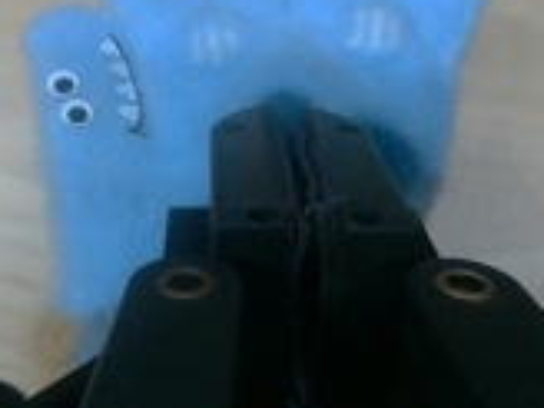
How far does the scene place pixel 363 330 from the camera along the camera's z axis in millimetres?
82

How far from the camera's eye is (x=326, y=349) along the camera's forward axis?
3.31 inches

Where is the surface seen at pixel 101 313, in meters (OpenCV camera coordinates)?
(-0.041, 0.026, 0.171)

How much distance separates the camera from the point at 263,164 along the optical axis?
0.096 meters

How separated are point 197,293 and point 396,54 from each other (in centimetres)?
10.5

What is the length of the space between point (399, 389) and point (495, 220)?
115mm

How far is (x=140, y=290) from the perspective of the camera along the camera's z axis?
7.3 centimetres

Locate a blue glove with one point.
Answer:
(263,97)

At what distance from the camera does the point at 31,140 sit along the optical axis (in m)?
0.193

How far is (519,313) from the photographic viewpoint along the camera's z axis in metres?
0.071

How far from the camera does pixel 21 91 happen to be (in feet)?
0.654

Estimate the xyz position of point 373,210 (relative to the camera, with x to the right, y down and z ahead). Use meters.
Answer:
(0.011, 0.001, 0.084)

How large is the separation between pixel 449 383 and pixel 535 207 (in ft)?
0.446

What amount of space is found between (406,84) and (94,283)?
86 millimetres

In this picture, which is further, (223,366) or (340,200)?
(340,200)

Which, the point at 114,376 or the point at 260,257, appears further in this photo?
the point at 260,257

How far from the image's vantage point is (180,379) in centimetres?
6.1
